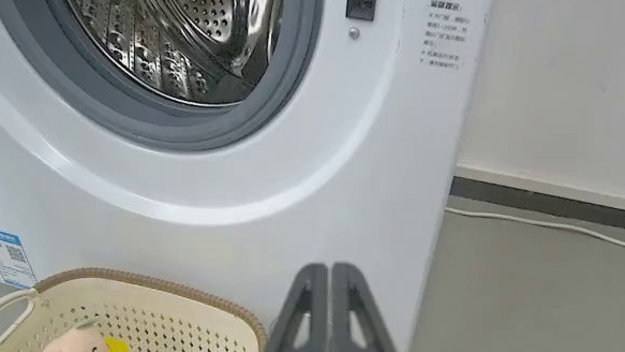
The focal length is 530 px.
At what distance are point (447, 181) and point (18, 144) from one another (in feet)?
1.547

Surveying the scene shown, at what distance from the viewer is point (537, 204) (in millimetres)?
1014

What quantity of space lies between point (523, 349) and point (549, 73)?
461mm

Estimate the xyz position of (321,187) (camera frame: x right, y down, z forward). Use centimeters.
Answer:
(0.7, 1.1, 49.6)

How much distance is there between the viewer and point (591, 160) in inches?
37.32

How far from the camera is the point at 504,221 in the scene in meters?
1.007

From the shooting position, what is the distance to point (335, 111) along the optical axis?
47.5cm

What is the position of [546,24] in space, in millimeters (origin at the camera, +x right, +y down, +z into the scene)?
(372, -240, 873)

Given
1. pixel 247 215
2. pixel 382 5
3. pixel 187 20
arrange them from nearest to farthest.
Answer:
pixel 382 5 → pixel 247 215 → pixel 187 20

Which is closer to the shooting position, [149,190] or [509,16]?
[149,190]

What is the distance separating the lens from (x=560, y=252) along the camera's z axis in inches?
36.67

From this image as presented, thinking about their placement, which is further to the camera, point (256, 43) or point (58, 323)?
point (256, 43)

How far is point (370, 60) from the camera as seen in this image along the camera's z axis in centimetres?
44.4

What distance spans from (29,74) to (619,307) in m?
0.889

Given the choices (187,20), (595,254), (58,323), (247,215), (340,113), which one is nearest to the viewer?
(340,113)

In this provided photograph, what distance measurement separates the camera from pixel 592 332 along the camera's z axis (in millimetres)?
774

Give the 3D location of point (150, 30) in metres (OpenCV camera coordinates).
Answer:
(-0.226, -0.200, 0.767)

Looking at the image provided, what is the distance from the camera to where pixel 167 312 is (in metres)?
0.623

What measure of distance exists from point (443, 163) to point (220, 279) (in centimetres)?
30.0

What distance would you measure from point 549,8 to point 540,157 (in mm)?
260

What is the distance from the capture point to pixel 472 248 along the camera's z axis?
3.071 ft

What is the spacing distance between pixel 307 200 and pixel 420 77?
6.32 inches

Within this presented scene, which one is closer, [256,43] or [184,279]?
[184,279]
